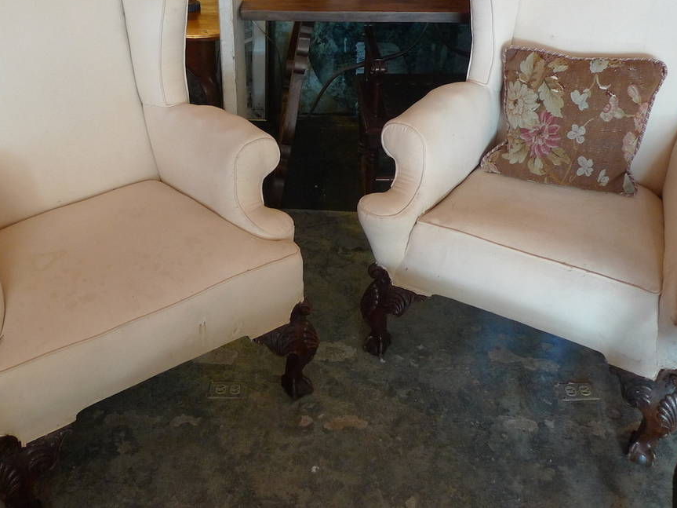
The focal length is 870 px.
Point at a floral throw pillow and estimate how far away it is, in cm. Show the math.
Position in the image: (573, 117)
Edge pixels: (483, 159), (653, 96)
Span in pixels = √((653 − 483)² + (159 − 96)²) = 181 px
Physical span ≈ 43.0 cm
Depth = focal length × physical span / span in pixels = 870 × 43.0 / 181 = 206.7 cm
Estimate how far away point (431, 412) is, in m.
2.037
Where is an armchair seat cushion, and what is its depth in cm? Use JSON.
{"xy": [120, 301], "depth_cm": 172.6}
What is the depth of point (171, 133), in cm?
205.6
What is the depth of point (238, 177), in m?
1.893
